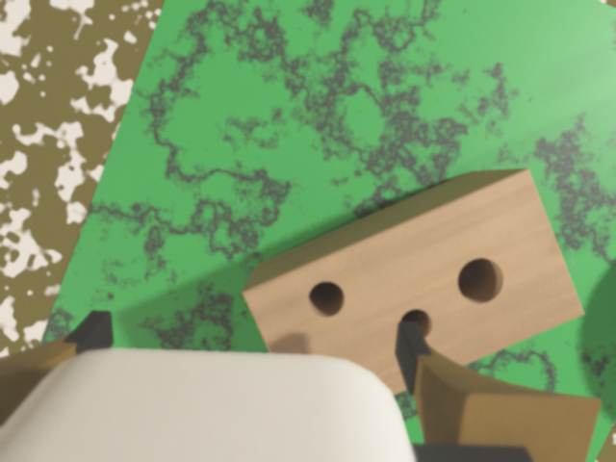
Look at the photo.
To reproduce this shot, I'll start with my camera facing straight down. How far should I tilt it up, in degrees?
6 degrees.

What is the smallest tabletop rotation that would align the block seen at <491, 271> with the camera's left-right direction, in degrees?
24 degrees.

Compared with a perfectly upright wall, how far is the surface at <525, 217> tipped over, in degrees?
90 degrees.

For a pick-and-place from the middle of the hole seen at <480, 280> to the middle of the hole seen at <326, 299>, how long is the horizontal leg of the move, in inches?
2 inches.

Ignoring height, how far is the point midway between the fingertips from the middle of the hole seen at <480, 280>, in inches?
3 inches.

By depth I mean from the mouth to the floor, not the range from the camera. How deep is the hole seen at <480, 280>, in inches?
1 inch.

